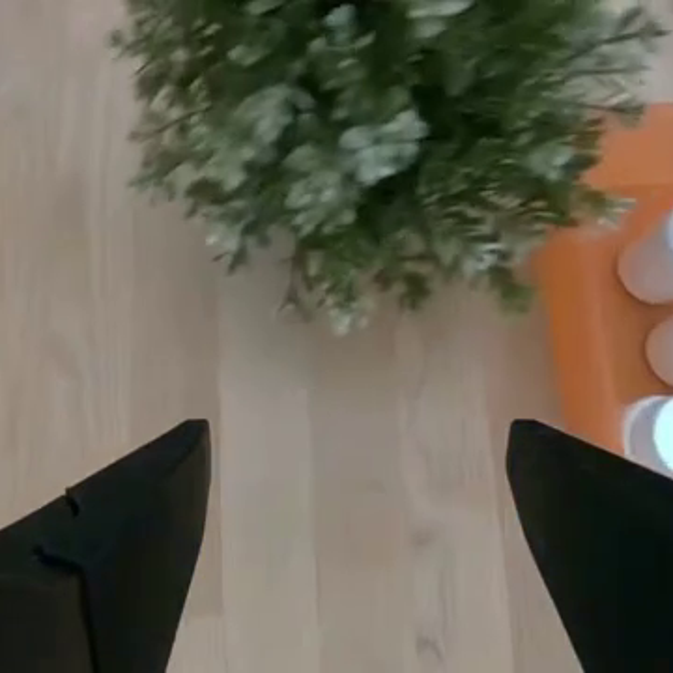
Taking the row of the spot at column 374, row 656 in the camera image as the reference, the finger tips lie above it.
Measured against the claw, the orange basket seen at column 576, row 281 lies right.
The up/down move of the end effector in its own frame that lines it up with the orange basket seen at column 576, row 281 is 0.023 m down.
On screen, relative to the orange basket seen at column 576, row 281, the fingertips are lower.
